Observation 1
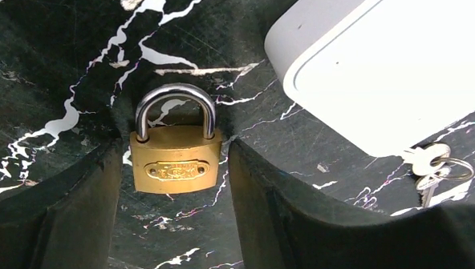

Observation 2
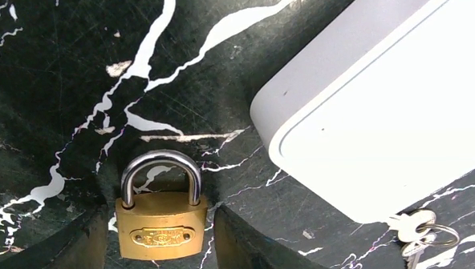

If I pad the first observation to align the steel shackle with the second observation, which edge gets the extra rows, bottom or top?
top
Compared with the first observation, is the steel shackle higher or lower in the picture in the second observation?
lower
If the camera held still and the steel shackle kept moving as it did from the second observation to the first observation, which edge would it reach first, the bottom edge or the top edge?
the top edge
